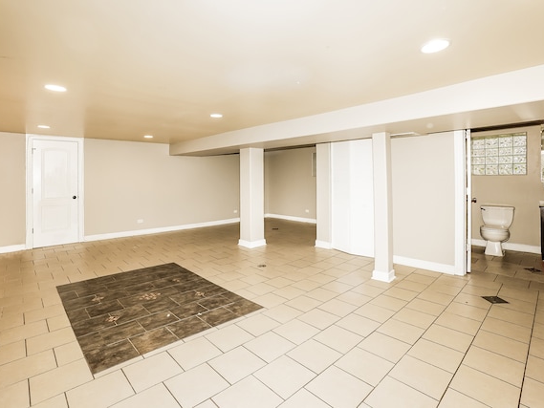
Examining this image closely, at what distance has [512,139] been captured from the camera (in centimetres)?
554

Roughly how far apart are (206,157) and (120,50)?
6.67 metres

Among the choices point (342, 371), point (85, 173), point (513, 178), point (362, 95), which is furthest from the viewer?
point (85, 173)

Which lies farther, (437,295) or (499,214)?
(499,214)

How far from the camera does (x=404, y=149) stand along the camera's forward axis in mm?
4625

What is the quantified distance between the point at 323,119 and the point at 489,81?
6.04 ft

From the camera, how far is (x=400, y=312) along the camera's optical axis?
3.06 metres

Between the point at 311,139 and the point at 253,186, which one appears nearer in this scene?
the point at 311,139

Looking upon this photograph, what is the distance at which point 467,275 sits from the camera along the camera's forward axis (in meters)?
4.20

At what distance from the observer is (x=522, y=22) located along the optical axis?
5.69 feet

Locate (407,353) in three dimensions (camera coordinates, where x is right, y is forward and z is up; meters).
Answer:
(1.11, 2.36, -1.22)

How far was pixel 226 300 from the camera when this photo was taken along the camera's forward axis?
3.41m

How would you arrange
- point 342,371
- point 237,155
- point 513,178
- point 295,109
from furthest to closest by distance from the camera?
point 237,155
point 513,178
point 295,109
point 342,371

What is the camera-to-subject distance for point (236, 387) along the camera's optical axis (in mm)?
1971

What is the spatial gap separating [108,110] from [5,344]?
2.85 meters

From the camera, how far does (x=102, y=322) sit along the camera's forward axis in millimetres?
2911

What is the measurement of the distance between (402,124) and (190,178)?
20.5 ft

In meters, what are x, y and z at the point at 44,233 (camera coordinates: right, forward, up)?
(-4.89, 6.15, -0.64)

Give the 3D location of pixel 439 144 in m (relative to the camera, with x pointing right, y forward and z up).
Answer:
(2.49, 4.29, 0.88)

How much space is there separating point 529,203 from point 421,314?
4.10m

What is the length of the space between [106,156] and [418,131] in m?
6.59

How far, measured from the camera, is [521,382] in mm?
1998

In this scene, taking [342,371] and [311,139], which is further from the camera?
[311,139]
